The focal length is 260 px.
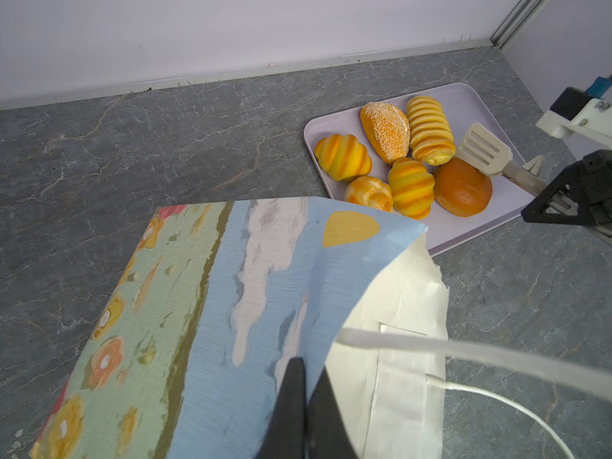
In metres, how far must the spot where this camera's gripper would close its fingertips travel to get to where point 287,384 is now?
0.016

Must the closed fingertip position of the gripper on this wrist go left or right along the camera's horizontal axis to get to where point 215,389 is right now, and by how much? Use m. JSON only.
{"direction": "left", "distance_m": 0.039}

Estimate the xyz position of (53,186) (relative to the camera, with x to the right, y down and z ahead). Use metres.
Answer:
(-0.347, -0.056, 0.346)

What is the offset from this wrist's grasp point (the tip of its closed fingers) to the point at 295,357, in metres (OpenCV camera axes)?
(-0.001, -0.007, -0.002)

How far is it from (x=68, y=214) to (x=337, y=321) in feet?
1.360

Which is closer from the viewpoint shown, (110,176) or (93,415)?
(93,415)

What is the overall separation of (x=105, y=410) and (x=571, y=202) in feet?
1.541

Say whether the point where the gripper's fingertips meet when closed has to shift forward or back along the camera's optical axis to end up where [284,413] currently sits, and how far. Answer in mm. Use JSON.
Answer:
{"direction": "back", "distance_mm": 26}

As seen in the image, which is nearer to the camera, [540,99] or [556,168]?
[556,168]

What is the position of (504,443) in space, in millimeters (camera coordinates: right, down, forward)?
(253, 256, 339)

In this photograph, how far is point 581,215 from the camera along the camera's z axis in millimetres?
286

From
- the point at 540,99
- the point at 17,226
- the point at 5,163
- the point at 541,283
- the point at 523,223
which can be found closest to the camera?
the point at 17,226

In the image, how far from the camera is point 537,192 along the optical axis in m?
0.344

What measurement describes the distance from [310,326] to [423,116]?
0.451 m

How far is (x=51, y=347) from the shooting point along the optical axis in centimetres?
29.0

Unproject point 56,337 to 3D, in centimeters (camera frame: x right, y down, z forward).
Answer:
(-29.0, 11.7, 29.4)

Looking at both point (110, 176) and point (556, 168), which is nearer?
point (110, 176)

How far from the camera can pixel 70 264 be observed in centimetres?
32.0

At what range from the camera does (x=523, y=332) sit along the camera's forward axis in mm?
392

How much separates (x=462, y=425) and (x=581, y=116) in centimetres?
36.9

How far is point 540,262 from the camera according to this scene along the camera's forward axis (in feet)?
1.432

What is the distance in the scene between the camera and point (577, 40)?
1.696 feet

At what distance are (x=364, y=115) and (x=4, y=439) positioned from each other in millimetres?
585

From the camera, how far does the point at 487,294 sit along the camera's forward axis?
401 mm

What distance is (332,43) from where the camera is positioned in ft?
1.637

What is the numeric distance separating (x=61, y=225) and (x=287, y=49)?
1.462 ft

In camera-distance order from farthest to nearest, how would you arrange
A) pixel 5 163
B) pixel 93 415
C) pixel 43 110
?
pixel 43 110
pixel 5 163
pixel 93 415
